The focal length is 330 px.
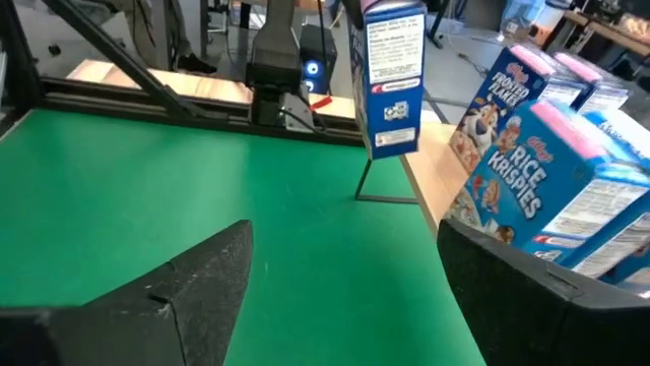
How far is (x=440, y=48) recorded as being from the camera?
13.028 ft

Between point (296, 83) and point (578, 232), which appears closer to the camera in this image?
point (578, 232)

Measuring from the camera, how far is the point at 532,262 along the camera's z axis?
74 mm

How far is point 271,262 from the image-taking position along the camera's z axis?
1.293ft

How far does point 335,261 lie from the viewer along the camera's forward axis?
41.6cm

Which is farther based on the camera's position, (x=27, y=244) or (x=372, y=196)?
(x=372, y=196)

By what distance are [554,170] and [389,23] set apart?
0.13 m

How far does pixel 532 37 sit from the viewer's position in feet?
12.95

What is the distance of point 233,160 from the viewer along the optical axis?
51.7cm

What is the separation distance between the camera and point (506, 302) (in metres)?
0.07

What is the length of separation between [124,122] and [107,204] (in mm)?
185

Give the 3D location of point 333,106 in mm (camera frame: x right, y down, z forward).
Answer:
(23, -158, 702)

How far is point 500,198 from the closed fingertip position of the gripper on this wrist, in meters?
0.16

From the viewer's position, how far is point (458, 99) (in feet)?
9.51

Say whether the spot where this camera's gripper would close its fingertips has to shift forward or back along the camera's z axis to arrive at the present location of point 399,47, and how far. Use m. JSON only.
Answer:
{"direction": "forward", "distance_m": 0.114}

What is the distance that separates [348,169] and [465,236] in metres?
0.47

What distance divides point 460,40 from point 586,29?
156.7 cm

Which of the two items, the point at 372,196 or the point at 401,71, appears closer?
the point at 401,71

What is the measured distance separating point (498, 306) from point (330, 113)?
62.1cm

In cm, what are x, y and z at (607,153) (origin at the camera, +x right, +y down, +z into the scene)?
(15.0, -1.4, 17.2)

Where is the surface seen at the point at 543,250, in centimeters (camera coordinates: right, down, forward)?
(13.8, 4.4, 20.3)

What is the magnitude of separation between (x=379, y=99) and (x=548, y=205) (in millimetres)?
131

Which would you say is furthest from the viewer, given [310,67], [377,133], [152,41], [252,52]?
[310,67]

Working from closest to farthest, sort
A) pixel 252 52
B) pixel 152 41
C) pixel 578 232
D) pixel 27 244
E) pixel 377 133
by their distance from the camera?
pixel 578 232
pixel 377 133
pixel 27 244
pixel 252 52
pixel 152 41

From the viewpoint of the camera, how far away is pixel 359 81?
270 mm

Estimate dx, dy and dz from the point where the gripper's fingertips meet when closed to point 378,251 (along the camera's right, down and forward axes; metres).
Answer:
(0.064, 0.077, 0.334)

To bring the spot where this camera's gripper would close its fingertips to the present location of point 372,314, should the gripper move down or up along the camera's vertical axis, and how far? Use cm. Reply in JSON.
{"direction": "down", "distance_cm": 13.4}
